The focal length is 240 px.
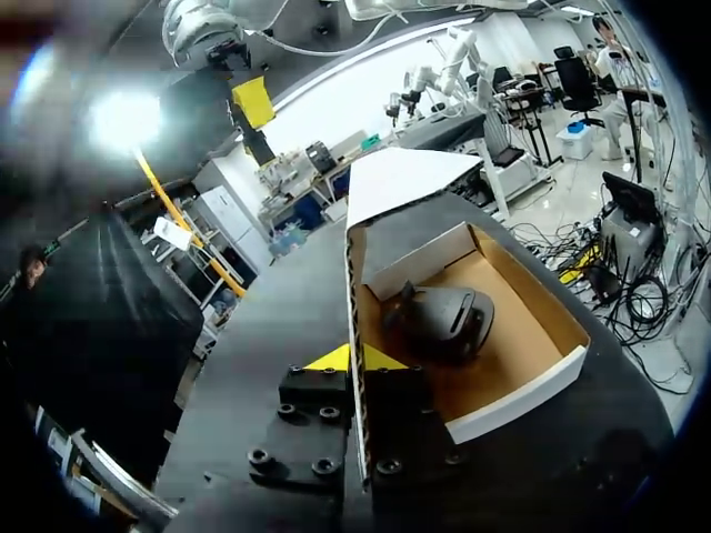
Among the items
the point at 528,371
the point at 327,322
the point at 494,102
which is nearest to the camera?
the point at 528,371

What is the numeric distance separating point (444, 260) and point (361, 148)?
178.88 inches

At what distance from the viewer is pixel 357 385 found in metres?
0.078

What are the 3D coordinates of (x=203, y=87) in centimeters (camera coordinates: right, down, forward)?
(-240.8, -273.2, 231.0)

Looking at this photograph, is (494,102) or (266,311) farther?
(494,102)

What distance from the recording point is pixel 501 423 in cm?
9.5

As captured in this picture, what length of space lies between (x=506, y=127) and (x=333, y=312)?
6.673ft

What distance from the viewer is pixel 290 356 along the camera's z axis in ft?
0.984

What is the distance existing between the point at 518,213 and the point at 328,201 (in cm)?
359.1

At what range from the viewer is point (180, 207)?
301.1cm

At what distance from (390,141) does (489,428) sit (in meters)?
1.480

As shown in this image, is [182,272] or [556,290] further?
[182,272]

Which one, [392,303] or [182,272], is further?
[182,272]

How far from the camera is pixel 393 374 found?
8.2cm

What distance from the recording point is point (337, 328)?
0.294 m

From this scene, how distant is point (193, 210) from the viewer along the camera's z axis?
346.2 centimetres

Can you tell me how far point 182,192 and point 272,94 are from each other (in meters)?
2.756

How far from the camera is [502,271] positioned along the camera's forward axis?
193mm

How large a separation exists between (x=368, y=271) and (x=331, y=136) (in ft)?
15.348

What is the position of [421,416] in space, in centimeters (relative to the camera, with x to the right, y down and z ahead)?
(2.1, 5.0, 6.1)

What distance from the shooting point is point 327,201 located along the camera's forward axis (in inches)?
174.21

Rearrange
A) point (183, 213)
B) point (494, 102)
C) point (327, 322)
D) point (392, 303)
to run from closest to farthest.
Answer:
point (392, 303), point (327, 322), point (494, 102), point (183, 213)

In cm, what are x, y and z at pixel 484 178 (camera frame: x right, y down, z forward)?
(95.9, -62.2, 150.0)
